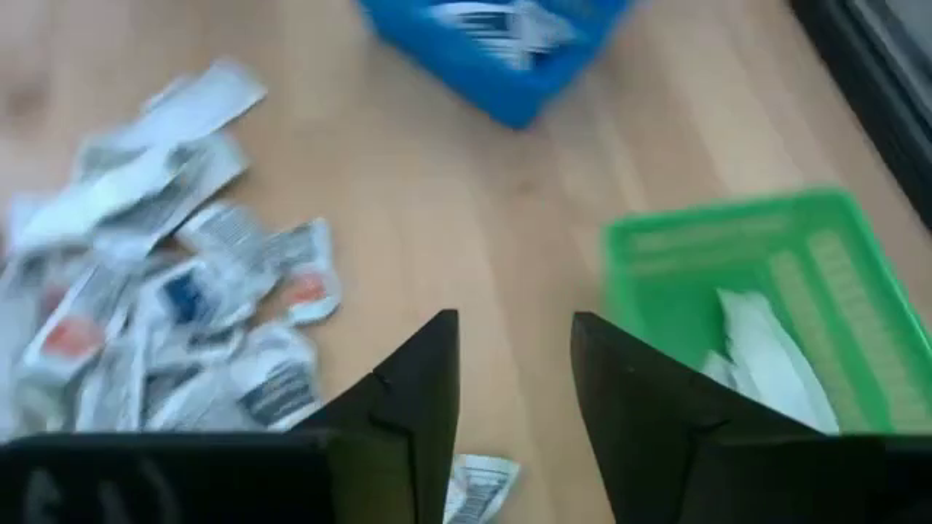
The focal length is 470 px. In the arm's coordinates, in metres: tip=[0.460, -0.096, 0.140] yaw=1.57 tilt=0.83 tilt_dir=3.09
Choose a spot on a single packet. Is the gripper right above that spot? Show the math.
Single packet: pixel (476, 488)
Where the gripper would land: (475, 424)
Offset right in the picture ≈ 0.000 m
Offset up in the picture ≈ -0.028 m
Picture right, in the arm's axes = (cos(yaw), sin(yaw)) = (cos(1.57), sin(1.57)) = (0.001, 1.000)
Picture up, in the arm's axes = (-sin(yaw), cos(yaw)) = (-1.000, 0.001)
Move = offset right × picture right + offset up × picture up = 0.000 × (0.001, 1.000) + (-0.028) × (-1.000, 0.001) = (0.028, 0.000) m
Target = tip + move = (0.460, -0.096) + (0.028, 0.000) = (0.488, -0.096) m
Distance to move = √(0.028² + 0.000²) = 0.028 m
Lined up (within 0.02 m)? 0.028 ≥ 0.02, so no
